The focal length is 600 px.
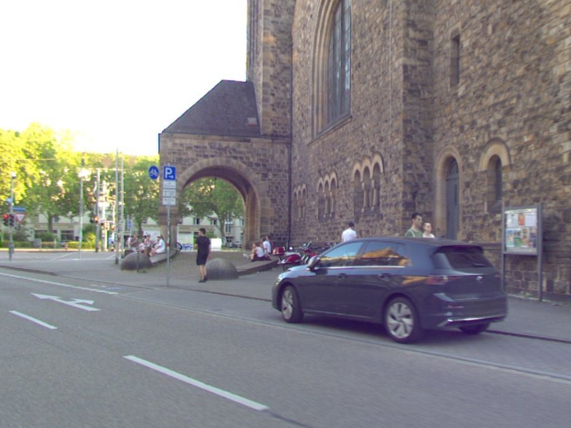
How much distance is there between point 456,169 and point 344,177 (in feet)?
22.4

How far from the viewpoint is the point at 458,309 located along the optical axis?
25.0 feet

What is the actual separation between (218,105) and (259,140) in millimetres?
3679

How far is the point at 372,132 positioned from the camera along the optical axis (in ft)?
67.7

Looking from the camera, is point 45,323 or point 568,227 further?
point 568,227

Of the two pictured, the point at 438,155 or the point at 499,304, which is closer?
the point at 499,304

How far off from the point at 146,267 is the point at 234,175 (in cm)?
1131

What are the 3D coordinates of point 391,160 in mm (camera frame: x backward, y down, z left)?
(-18825, -1649, -3400)

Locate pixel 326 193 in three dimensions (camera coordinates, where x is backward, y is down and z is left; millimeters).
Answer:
(-26759, -925, -1868)

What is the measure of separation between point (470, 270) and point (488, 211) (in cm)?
774

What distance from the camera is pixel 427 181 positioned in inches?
715

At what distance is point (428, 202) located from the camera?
1808cm

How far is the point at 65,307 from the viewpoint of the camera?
13.3 m

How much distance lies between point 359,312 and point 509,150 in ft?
24.3

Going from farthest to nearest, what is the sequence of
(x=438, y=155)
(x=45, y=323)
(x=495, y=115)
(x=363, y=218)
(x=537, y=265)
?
1. (x=363, y=218)
2. (x=438, y=155)
3. (x=495, y=115)
4. (x=537, y=265)
5. (x=45, y=323)

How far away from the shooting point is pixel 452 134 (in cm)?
1704

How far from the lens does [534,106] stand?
13203 mm

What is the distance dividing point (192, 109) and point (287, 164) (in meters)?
6.16

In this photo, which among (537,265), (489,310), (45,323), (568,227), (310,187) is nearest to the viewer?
(489,310)

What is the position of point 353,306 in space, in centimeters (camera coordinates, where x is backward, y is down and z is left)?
(-886, 135, -102)

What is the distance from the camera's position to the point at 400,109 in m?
18.1

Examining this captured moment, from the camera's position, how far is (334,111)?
28.0m

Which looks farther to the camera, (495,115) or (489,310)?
(495,115)
